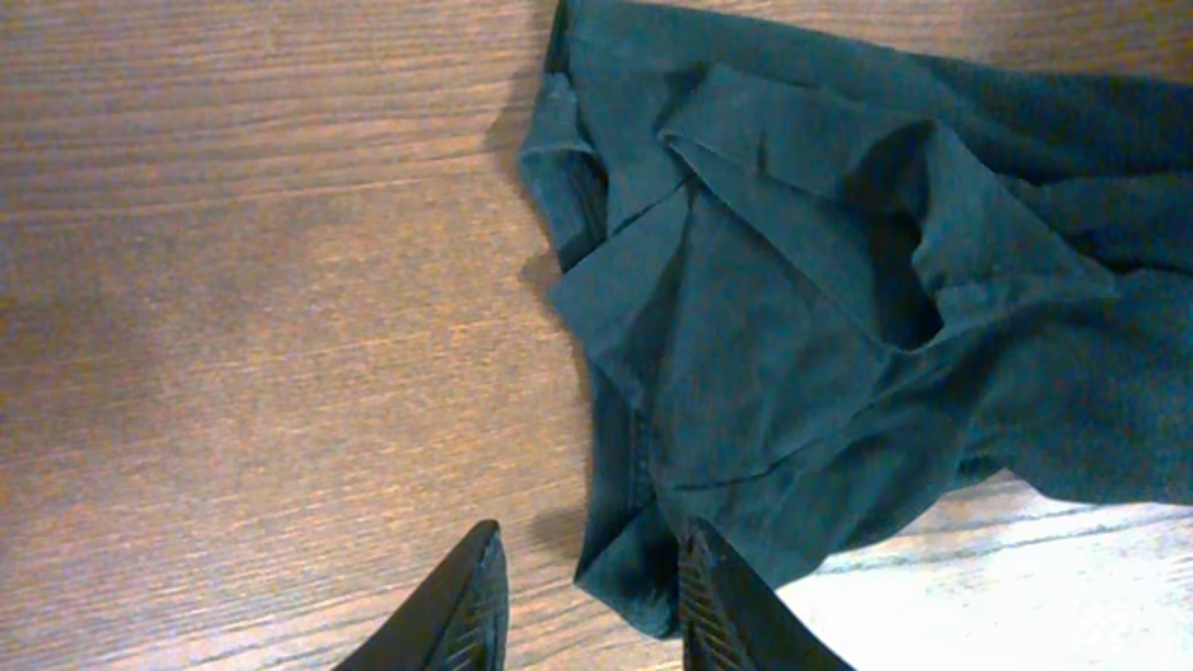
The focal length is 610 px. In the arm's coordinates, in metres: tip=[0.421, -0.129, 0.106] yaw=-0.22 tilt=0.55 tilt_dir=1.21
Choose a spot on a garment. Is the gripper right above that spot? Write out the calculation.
Garment: at (871, 226)
Spot straight below the gripper: (565, 464)
Error right in the picture ≈ 0.105 m
Error up in the picture ≈ 0.083 m
Picture right, in the arm's axes = (cos(yaw), sin(yaw)) = (cos(-0.22), sin(-0.22)) = (0.976, -0.218)
Picture up, in the arm's axes = (-sin(yaw), cos(yaw)) = (0.218, 0.976)
Move = error right * picture right + error up * picture up = 0.105 * (0.976, -0.218) + 0.083 * (0.218, 0.976) = (0.121, 0.058) m
Target = tip + move = (0.421, -0.129) + (0.121, 0.058) = (0.542, -0.071) m
Distance to move = sqrt(0.121^2 + 0.058^2) = 0.134 m
Lined up (within 0.02 m)? 0.134 >= 0.02, so no
